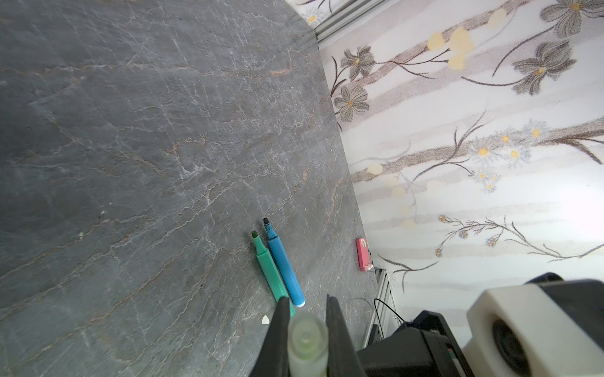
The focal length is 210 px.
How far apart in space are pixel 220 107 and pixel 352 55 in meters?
0.523

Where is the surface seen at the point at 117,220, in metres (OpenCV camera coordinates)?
(-0.130, 0.022, 0.143)

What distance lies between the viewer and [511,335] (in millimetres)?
81

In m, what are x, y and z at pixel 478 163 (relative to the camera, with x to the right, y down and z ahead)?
(0.431, -0.055, 0.538)

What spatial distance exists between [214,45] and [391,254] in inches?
26.77

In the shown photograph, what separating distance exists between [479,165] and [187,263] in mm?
654

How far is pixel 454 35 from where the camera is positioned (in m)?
0.510

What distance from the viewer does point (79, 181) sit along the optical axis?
13.1 centimetres

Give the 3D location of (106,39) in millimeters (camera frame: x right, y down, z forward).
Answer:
(-152, -103, 158)

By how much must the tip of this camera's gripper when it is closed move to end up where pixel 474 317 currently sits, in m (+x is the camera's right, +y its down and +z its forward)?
(0.075, 0.005, 0.001)

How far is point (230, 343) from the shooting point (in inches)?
7.58

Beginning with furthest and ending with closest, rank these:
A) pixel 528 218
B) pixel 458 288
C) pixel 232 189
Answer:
pixel 458 288 > pixel 528 218 > pixel 232 189

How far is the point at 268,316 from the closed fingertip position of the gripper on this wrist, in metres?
0.174

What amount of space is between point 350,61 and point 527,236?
2.077 feet

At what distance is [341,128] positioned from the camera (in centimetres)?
67.5

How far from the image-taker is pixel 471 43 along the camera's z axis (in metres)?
0.499

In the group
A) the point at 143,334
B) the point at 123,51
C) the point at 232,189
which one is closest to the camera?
the point at 143,334

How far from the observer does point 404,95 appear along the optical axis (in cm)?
58.2

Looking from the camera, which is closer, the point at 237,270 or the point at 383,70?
the point at 237,270

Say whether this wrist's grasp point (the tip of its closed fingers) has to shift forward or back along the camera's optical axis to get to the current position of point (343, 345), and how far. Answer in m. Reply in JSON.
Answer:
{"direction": "back", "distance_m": 0.031}

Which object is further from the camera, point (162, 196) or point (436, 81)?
point (436, 81)

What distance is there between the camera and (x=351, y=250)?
0.494 m

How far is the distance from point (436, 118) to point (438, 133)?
37 millimetres

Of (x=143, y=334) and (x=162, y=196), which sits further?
(x=162, y=196)

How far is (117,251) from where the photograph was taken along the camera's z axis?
0.140 meters

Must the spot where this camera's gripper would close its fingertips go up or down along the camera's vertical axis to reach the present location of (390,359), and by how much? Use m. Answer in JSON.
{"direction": "down", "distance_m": 0.045}

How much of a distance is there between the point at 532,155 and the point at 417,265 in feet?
1.260
